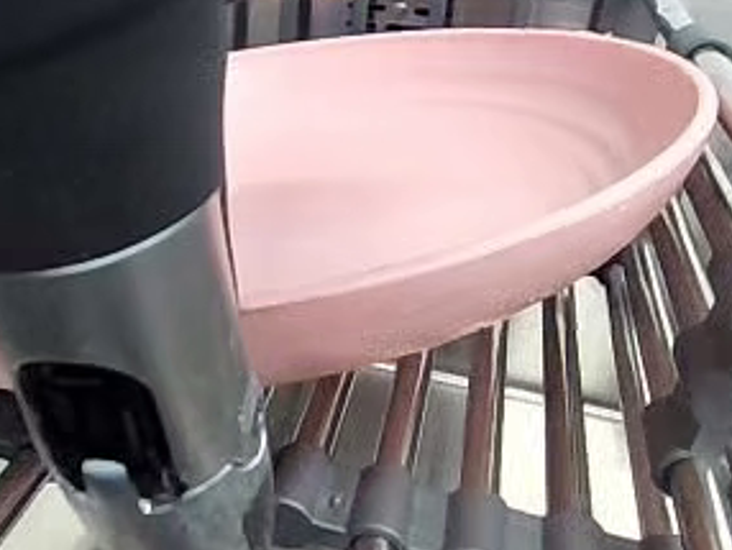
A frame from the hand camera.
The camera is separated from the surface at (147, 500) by 69 mm.
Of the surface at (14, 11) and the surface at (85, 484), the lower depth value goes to the surface at (14, 11).
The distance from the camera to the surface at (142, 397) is 62 mm.
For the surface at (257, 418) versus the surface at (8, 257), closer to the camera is the surface at (8, 257).
